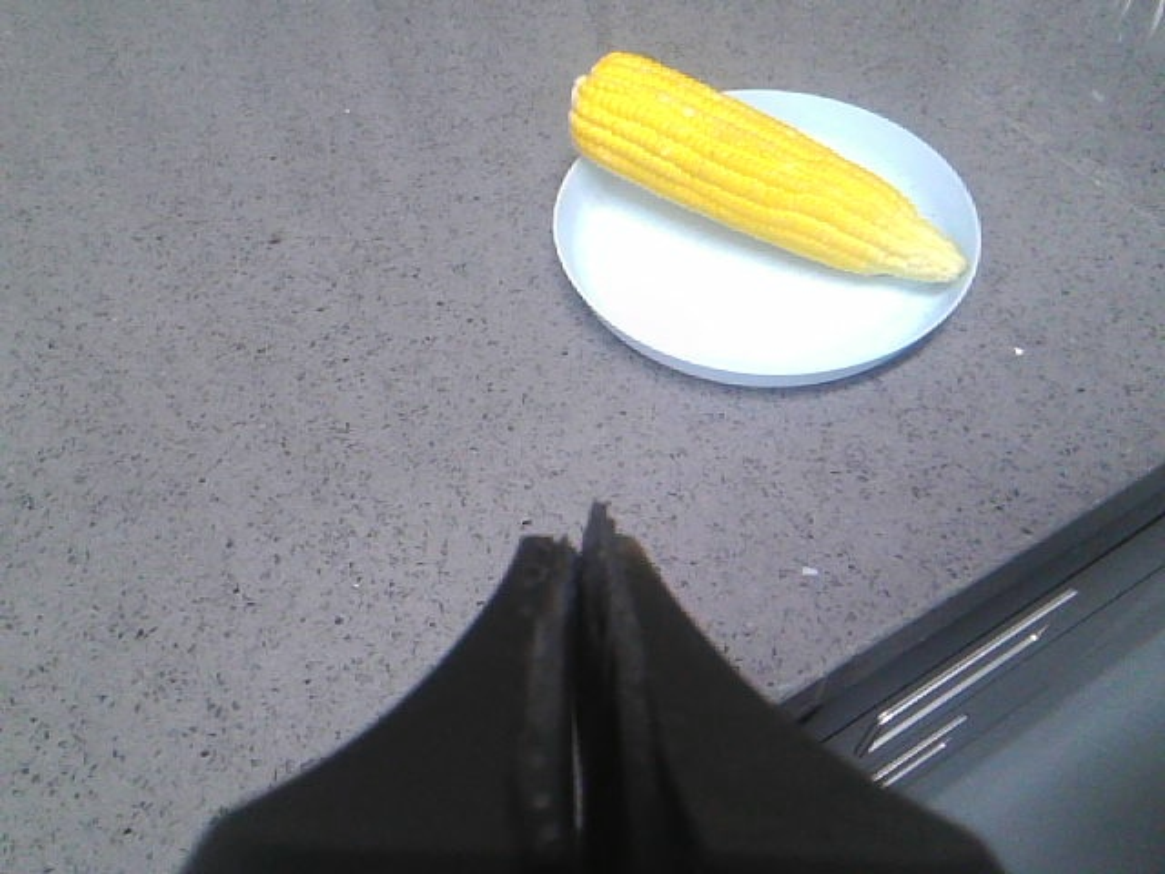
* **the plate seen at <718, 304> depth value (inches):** 15
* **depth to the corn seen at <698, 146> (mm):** 375
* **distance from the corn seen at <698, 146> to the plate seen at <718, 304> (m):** 0.07
